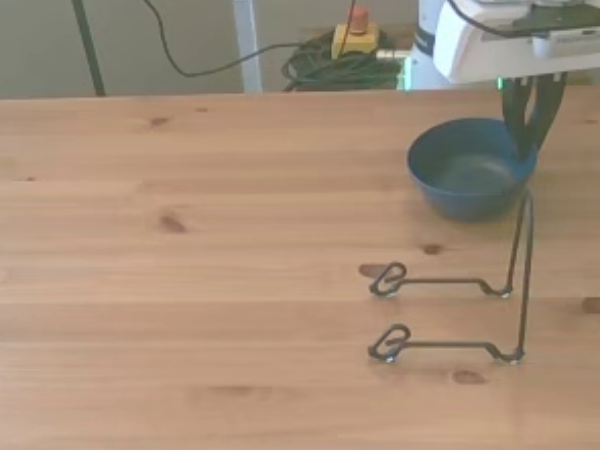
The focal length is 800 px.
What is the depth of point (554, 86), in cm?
74.4
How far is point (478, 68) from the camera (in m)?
0.700
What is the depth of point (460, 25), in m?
0.670
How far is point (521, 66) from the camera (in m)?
0.713
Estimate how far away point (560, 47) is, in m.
0.716
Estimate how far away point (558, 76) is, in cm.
74.0
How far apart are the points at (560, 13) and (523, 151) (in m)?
0.149
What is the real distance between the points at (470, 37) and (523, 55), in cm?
6.1
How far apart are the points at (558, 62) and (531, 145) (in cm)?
9.2
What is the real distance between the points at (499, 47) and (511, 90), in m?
0.067
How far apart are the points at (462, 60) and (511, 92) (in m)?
0.087
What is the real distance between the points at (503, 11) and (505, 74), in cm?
6.6
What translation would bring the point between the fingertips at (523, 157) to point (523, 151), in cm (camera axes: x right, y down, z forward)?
-0.4, -0.6, -1.8
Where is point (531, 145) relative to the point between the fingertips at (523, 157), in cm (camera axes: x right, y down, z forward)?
0.4, -1.2, -1.6
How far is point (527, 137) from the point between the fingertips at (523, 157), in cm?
3.2
